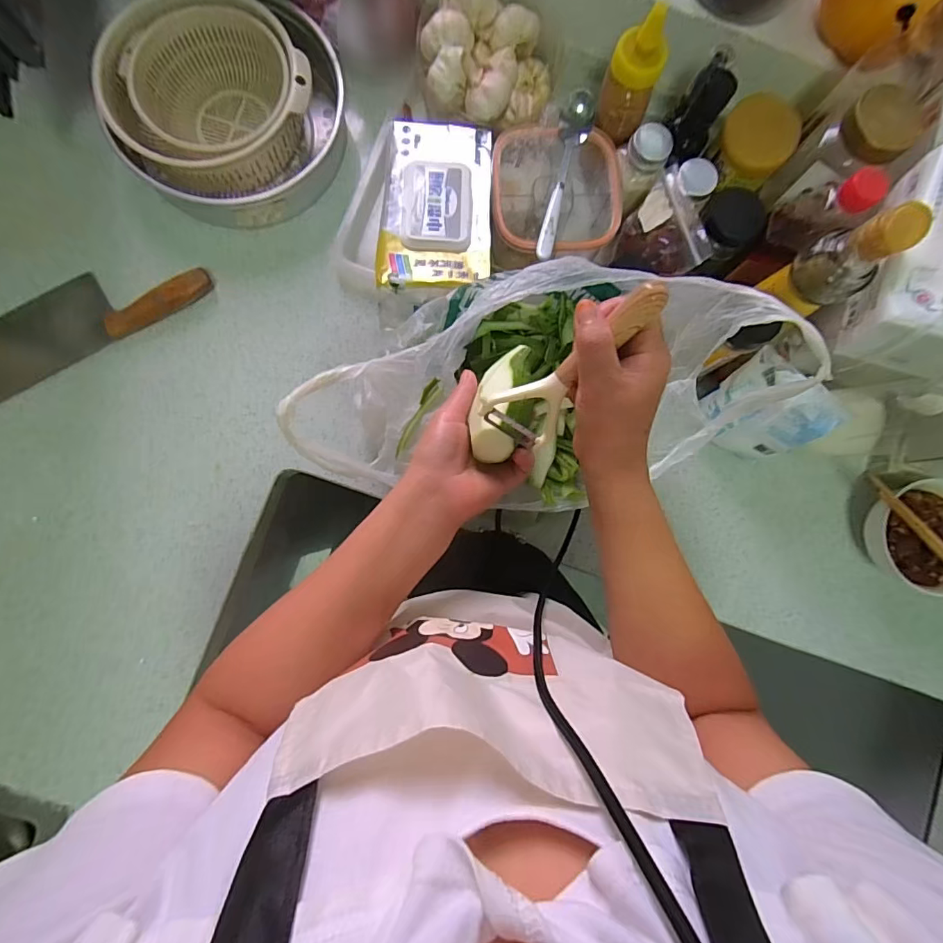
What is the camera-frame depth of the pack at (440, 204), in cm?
51.2
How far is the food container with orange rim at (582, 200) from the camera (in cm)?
55.7
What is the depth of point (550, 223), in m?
0.488
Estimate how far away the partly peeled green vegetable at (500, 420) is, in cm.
38.4
